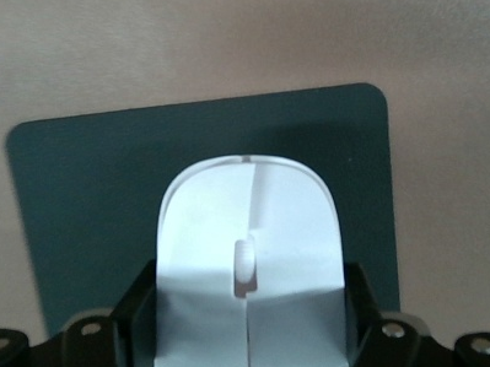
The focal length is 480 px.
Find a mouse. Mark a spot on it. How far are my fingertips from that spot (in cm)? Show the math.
Where the fingertips would meet: pixel (254, 301), depth ≈ 16.4 cm
Mouse: pixel (249, 282), depth ≈ 13.3 cm
Ahead = object depth - fingertip depth = 13.3 - 16.4 = -3.1 cm
Right of the fingertips ≈ 0.1 cm
Down from the fingertips ≈ -1.7 cm
Total distance = sqrt(ahead^2 + right^2 + down^2) = sqrt((-3.1)^2 + 0.1^2 + (-1.7)^2) = 3.5 cm
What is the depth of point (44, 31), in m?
0.192
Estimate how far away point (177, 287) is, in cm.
13.3
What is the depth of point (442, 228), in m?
0.218
